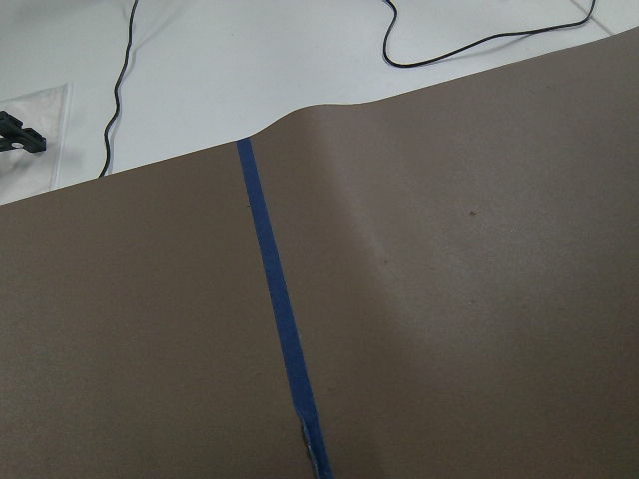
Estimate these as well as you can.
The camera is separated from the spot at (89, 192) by 32.8 centimetres.
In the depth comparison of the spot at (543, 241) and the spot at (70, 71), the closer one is the spot at (543, 241).
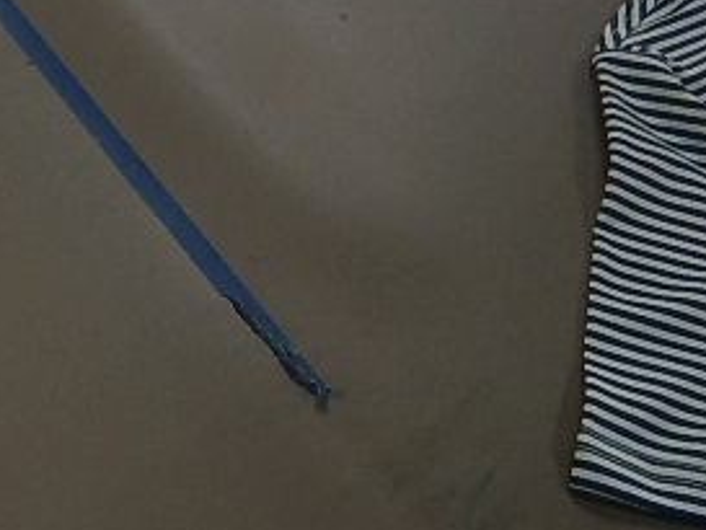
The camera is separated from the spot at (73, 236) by 45.6 centimetres.
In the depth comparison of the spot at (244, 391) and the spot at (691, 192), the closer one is the spot at (244, 391).
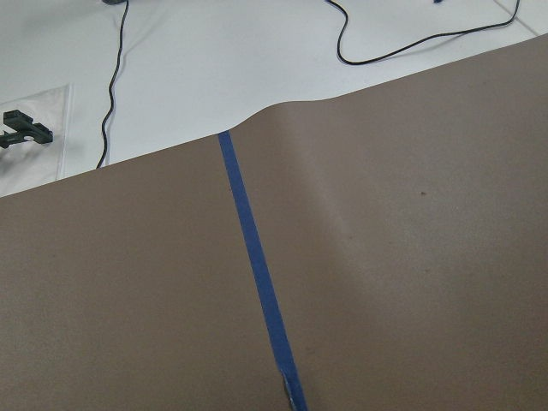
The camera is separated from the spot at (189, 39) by 61.7 centimetres.
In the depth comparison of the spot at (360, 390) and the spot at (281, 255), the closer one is the spot at (360, 390).
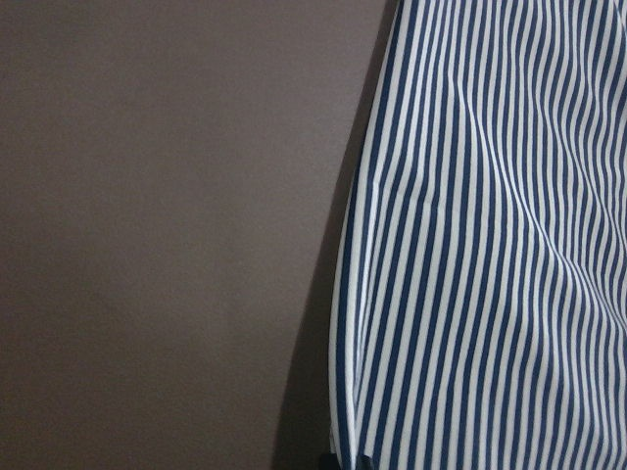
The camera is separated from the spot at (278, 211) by 16.9 centimetres.
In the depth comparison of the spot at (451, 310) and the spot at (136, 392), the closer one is the spot at (136, 392).
